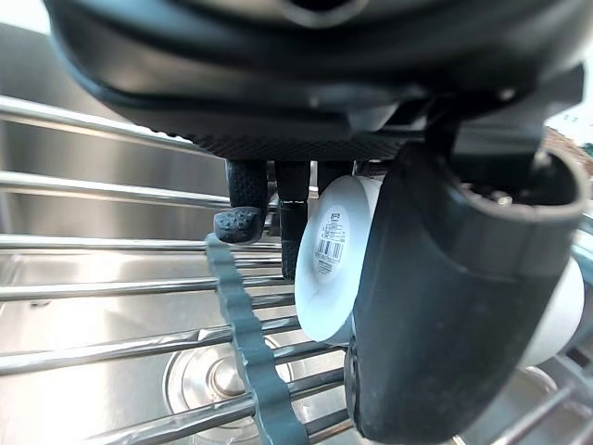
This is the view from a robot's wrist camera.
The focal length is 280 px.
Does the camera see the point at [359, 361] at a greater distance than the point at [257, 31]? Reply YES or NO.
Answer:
YES
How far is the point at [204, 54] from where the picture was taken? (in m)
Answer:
0.042 m
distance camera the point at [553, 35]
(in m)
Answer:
0.037 m
